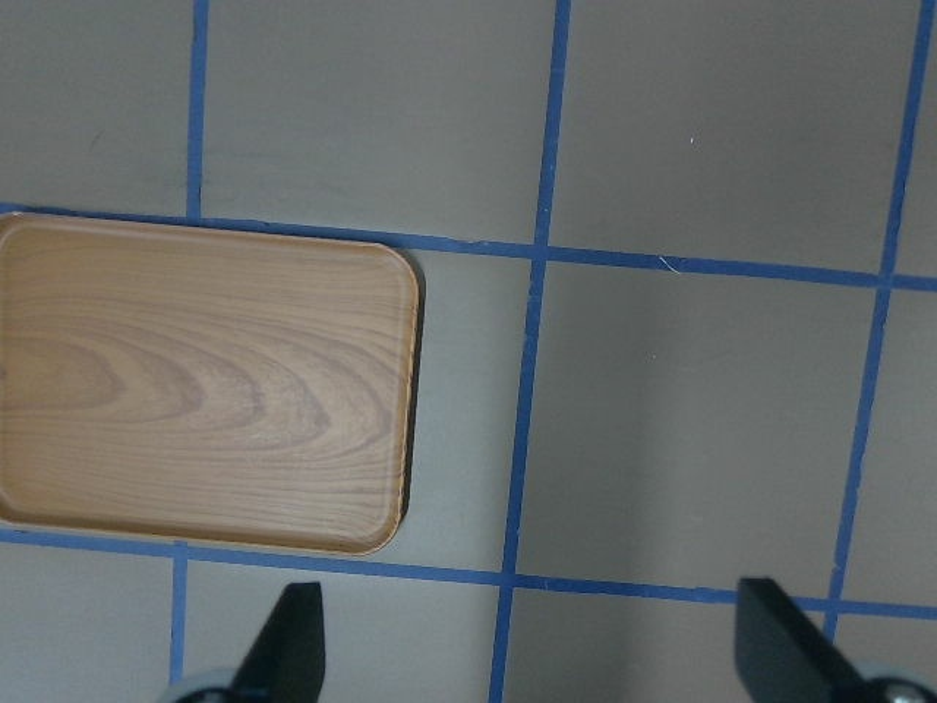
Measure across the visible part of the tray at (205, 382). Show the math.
Real size ≈ 22.7 cm
Edge pixels: (189, 539), (216, 230)
Size in the image = √((216 − 189)² + (539 − 230)²) = 310 px
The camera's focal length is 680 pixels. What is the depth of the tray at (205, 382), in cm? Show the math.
Depth = focal length × real size ÷ size in the image = 680 × 22.7 ÷ 310 = 49.8 cm
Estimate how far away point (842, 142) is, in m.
0.464
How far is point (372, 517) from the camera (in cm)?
49.6
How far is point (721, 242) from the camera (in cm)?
47.2
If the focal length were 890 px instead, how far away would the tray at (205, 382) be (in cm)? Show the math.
Depth = focal length × real size ÷ size in the image = 890 × 22.7 ÷ 310 = 65.2 cm
